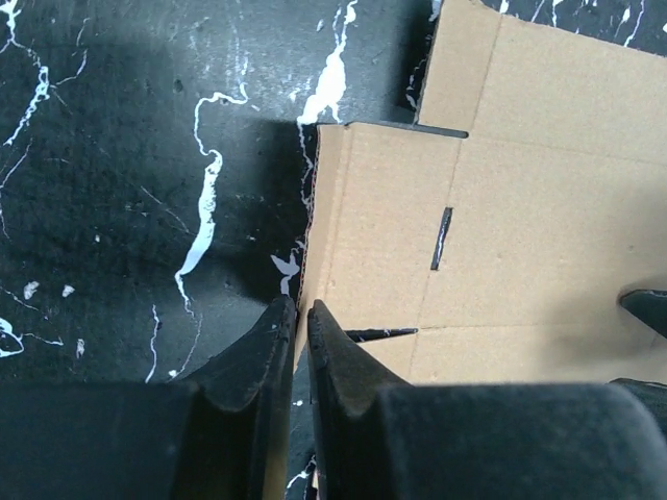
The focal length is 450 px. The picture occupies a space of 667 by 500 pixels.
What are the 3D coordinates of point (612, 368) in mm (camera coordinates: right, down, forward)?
(172, 73, 285)

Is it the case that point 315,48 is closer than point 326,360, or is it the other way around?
point 326,360

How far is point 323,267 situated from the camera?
0.192 metres

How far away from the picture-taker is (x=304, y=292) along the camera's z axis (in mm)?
193

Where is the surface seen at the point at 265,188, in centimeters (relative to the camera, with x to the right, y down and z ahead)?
(-2.6, -2.4, 17.1)

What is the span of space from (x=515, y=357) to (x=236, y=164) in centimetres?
18.4

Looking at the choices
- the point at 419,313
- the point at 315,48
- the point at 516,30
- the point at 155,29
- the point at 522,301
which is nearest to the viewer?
the point at 155,29

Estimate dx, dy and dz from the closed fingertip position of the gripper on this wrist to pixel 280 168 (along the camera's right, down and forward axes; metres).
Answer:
(-0.009, -0.050, 0.022)

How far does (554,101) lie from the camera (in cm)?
20.4

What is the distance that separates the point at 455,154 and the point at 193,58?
4.39 inches

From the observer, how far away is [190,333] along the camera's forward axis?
0.179 meters

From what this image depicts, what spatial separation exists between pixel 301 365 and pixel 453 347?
0.080m

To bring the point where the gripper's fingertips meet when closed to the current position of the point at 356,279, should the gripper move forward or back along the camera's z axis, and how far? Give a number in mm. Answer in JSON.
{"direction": "forward", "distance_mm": 49}

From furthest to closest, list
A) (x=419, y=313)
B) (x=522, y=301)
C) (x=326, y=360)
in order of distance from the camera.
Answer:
(x=522, y=301)
(x=419, y=313)
(x=326, y=360)

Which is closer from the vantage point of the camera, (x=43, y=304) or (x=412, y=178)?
(x=43, y=304)

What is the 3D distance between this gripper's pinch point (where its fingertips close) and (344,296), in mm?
52

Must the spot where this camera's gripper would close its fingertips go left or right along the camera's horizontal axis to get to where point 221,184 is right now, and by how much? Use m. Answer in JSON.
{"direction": "left", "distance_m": 0.030}

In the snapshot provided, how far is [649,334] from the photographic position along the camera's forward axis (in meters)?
0.287

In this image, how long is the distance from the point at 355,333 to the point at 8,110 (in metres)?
0.156

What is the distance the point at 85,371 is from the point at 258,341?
0.106 meters

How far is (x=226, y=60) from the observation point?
0.498 feet

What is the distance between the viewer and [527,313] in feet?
0.797

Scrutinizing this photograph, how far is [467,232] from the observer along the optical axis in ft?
0.690

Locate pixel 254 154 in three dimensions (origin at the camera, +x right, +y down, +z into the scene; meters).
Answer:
(-0.029, -0.035, 0.165)

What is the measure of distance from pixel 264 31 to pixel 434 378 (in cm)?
17.9

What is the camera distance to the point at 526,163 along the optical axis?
21.0cm

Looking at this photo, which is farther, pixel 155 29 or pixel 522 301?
pixel 522 301
